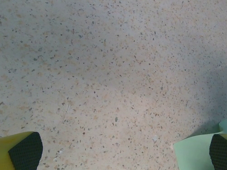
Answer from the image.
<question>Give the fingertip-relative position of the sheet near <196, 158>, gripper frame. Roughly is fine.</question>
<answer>Should be 107 mm to the right, 159 mm down and 115 mm forward.</answer>
